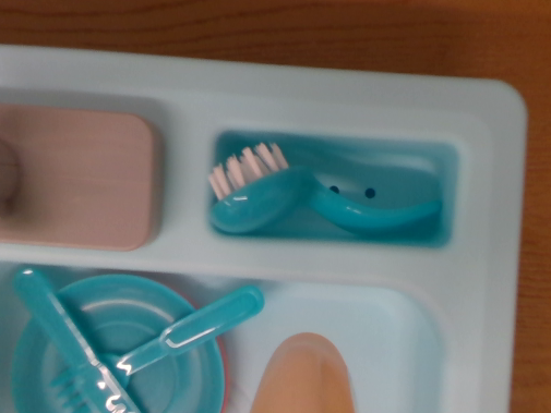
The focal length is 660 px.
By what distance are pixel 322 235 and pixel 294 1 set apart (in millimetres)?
143

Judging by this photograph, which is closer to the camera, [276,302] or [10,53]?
[10,53]

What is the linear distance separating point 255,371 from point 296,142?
117 millimetres

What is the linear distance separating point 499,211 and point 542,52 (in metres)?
0.132

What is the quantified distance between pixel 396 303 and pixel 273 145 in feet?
0.353

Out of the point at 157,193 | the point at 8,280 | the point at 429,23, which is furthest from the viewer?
the point at 429,23

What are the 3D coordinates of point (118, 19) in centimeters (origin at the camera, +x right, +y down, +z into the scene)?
(-8.1, -9.7, 35.4)

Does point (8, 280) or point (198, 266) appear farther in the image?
point (8, 280)

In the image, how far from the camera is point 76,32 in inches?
14.03

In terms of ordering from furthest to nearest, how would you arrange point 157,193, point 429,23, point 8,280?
1. point 429,23
2. point 8,280
3. point 157,193

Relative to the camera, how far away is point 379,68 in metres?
0.345

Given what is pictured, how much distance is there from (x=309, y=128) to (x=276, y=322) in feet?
0.349

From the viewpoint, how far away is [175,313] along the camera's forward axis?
1.009 feet

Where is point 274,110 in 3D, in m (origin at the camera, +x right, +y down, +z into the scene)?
(0.000, -0.036, 0.252)

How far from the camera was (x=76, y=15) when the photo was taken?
0.356m

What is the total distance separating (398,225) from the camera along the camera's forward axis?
0.266 m

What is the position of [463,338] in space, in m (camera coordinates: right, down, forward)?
(0.071, 0.050, 0.249)

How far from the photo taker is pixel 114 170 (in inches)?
9.51

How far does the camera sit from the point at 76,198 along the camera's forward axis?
9.56 inches

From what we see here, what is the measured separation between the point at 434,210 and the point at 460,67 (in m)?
0.107

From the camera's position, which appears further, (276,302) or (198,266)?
(276,302)

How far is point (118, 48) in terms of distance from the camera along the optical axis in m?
0.355

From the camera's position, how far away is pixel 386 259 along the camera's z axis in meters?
0.251
